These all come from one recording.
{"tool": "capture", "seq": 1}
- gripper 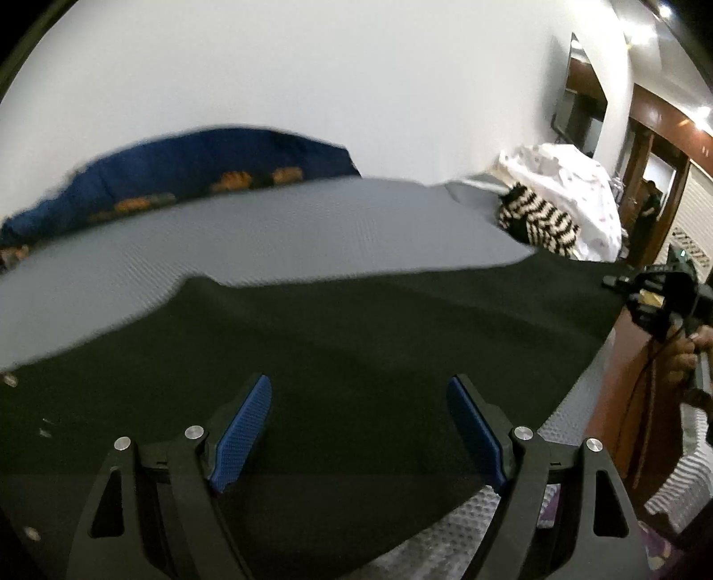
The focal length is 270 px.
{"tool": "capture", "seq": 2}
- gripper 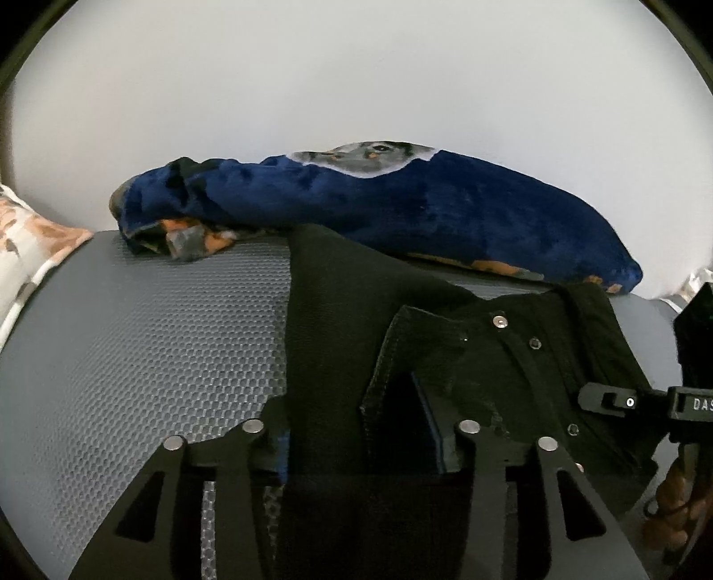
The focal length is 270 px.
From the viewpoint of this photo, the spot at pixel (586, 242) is two hundred fifty-five millimetres away.
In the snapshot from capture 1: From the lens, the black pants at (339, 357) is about one hundred ninety-two millimetres away.
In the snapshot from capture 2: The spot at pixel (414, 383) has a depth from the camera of one hundred two millimetres.
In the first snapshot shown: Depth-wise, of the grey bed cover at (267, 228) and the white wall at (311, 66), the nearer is the grey bed cover.
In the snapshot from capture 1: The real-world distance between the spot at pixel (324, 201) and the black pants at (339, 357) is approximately three hundred twenty-two millimetres.
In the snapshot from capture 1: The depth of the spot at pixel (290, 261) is two hundred ninety-five millimetres.
